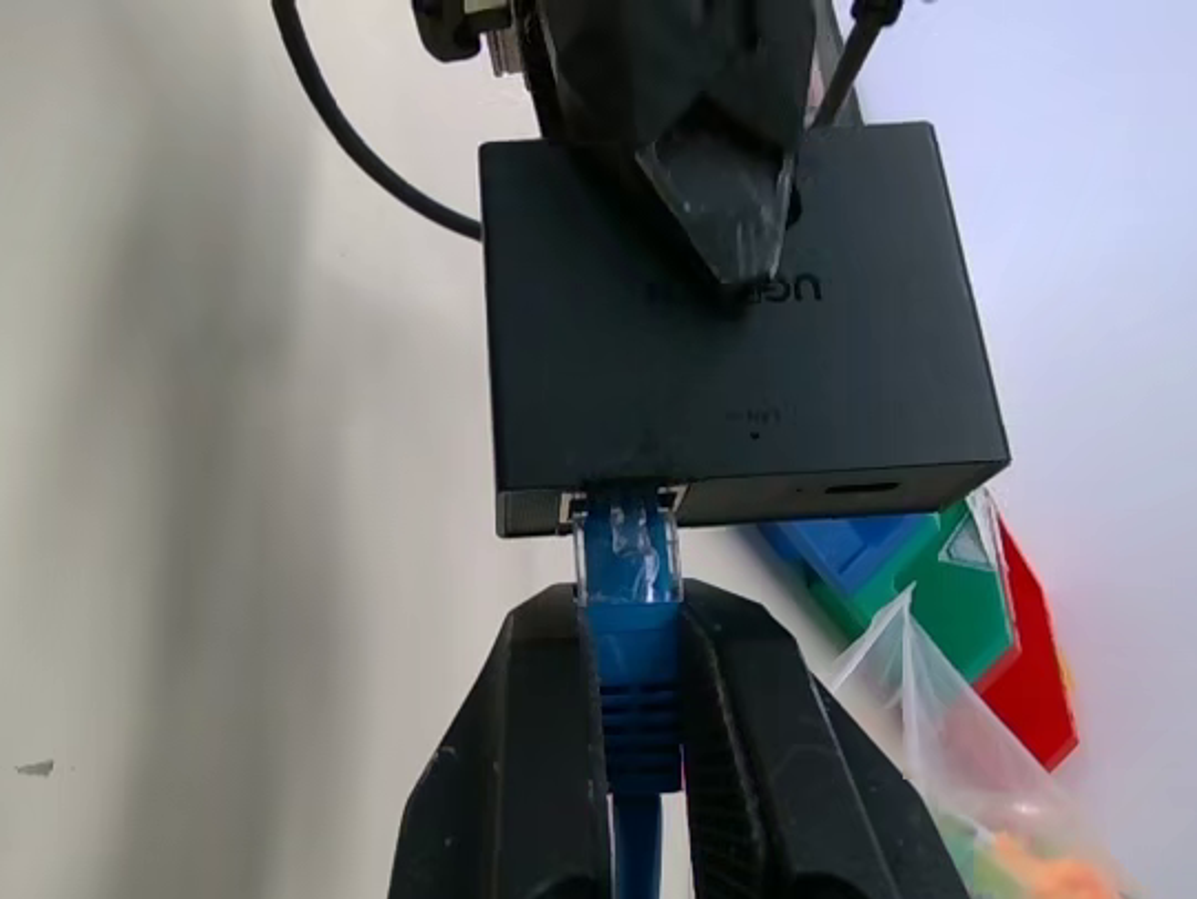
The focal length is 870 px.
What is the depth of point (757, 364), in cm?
10.2
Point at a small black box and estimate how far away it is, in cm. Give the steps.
Pixel: (837, 397)
Endpoints: (489, 340), (977, 316)
Size in pixels = √((977 - 489)² + (340 - 316)²) = 489 px
True size ≈ 6.0 cm
Depth = focal length × true size / size in pixels = 870 × 6.0 / 489 = 10.7 cm
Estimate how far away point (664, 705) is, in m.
0.088
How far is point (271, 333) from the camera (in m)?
0.241
